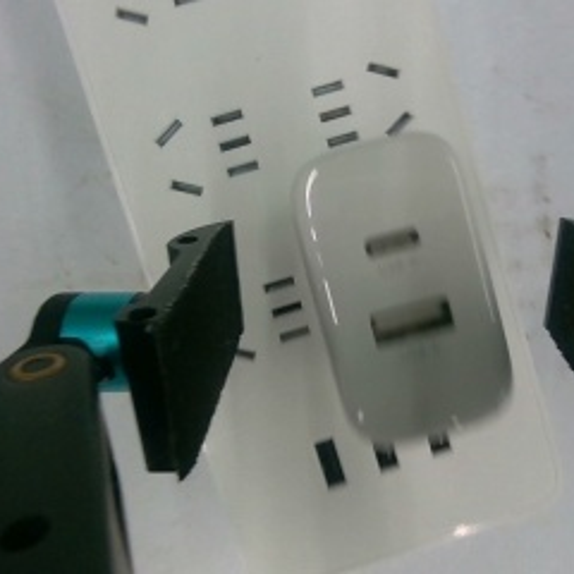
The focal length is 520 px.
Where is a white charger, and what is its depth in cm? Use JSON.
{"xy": [391, 247], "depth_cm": 12.0}
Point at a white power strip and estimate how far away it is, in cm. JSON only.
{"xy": [240, 87], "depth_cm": 12.5}
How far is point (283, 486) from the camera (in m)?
0.131
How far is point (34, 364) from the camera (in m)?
0.071
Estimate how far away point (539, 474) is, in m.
0.134
